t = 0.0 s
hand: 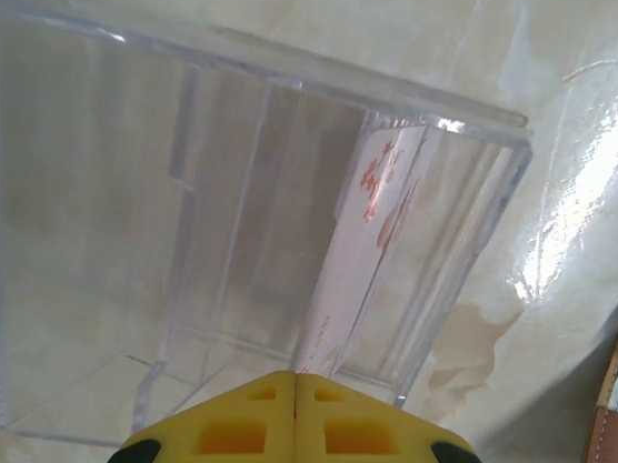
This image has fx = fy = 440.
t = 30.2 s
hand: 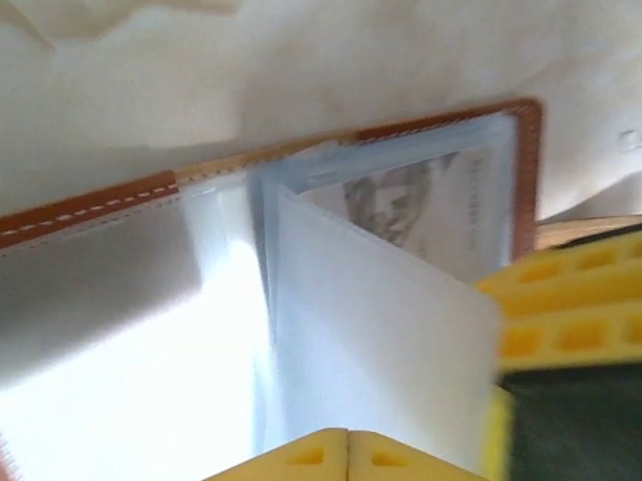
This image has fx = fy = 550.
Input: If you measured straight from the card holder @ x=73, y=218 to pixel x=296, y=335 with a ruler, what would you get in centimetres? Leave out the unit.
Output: 5.3
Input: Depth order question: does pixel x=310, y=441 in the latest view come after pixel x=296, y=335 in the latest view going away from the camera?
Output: no
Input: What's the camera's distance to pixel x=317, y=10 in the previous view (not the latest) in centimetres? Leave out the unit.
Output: 12.1
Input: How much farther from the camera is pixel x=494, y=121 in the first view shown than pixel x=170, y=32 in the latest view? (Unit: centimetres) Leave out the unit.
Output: 2.1
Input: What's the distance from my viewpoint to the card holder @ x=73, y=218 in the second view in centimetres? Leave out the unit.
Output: 11.2
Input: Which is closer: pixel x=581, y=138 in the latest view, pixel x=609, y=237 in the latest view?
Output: pixel x=609, y=237 in the latest view
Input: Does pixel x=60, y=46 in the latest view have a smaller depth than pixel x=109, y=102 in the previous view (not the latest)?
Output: yes
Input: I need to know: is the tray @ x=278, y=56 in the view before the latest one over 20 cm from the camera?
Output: no
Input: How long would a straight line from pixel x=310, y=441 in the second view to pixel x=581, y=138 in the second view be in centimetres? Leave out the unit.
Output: 13.1
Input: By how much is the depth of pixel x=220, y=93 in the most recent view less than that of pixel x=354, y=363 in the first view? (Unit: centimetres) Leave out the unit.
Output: 5.1
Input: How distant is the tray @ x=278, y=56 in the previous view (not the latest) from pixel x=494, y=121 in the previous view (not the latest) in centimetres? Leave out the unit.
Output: 6.5
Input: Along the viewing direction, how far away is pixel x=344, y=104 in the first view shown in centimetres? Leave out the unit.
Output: 13.0
